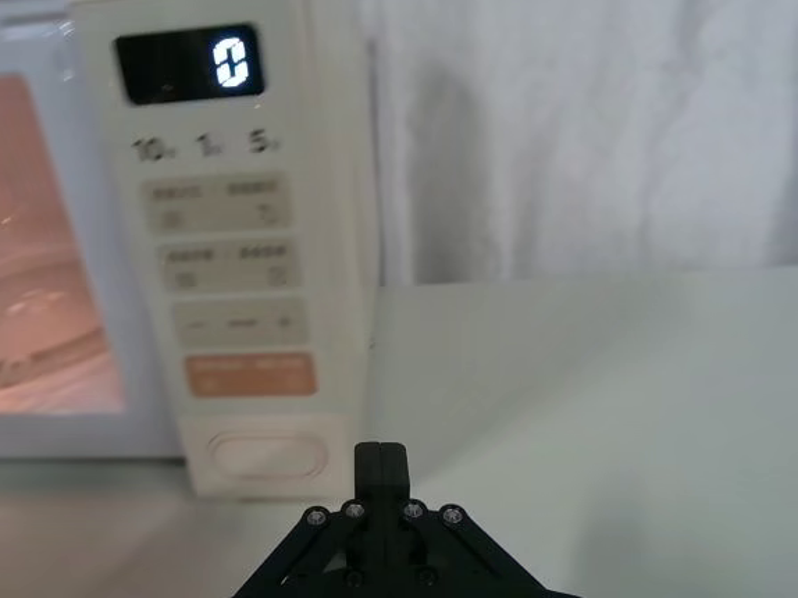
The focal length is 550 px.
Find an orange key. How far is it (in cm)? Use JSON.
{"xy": [252, 376], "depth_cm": 24.4}
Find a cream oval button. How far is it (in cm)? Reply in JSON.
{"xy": [267, 454], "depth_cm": 26.3}
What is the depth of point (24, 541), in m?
0.28
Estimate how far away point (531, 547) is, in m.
0.26
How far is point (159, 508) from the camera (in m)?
0.29
